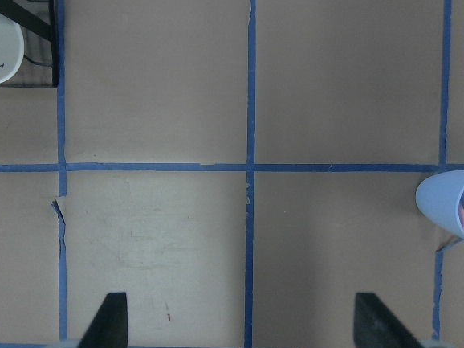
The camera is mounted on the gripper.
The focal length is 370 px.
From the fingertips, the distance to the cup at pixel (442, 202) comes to 13 inches.
